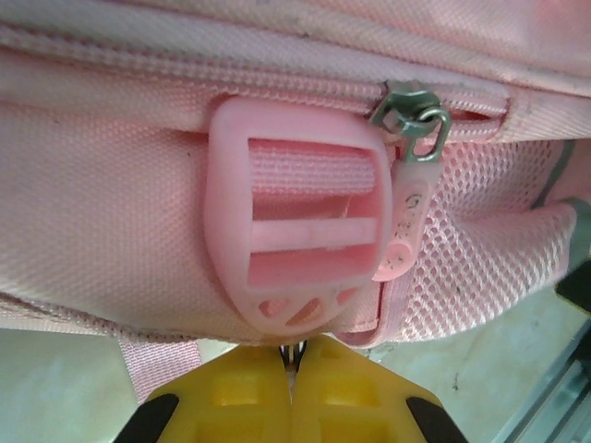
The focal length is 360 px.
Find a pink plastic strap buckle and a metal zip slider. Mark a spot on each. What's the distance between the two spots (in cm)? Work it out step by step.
Pink plastic strap buckle: pixel (295, 232), depth: about 7.0 cm
Metal zip slider: pixel (411, 105), depth: about 6.7 cm
Gap across the image: about 3.2 cm
Depth gap = 7.0 - 6.7 = 0.3 cm
Straight-line distance = sqrt(gap across the image^2 + depth gap^2) = sqrt(3.2^2 + 0.3^2) = 3.2 cm
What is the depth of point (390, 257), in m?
0.082
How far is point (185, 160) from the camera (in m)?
0.068
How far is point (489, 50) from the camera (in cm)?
7.2
